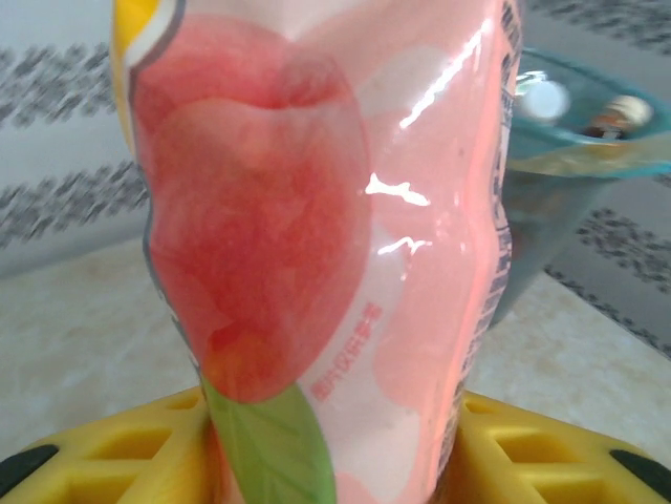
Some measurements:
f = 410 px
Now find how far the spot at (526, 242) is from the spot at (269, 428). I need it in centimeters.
about 41.7 cm
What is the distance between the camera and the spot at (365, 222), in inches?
about 1.6 in
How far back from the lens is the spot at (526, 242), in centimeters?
about 40.9 cm
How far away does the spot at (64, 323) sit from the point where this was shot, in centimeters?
about 43.9 cm
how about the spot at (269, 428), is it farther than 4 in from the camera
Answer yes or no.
no
